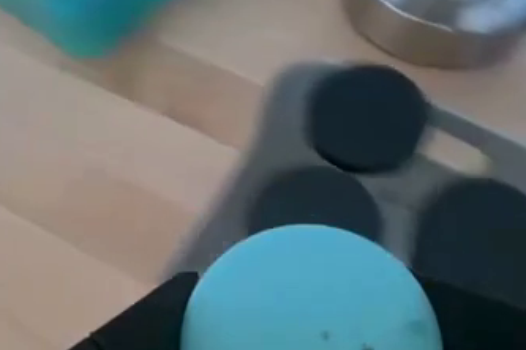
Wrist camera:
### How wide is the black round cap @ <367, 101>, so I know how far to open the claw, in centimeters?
4.4 cm.

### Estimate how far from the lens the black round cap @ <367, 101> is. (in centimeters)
19.3 cm.

